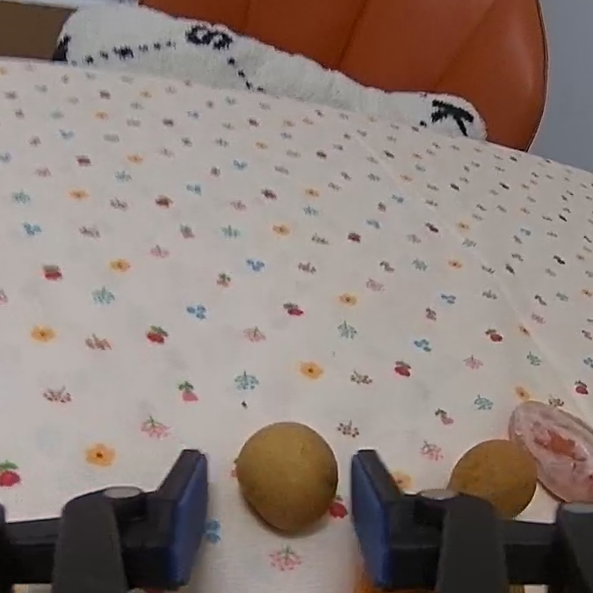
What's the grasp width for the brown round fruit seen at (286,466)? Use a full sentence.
A gripper closing on the brown round fruit seen at (286,466) needs an opening of about 3 cm.
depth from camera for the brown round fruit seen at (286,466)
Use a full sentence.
The z-distance from the camera to the brown round fruit seen at (286,466) is 16 cm.
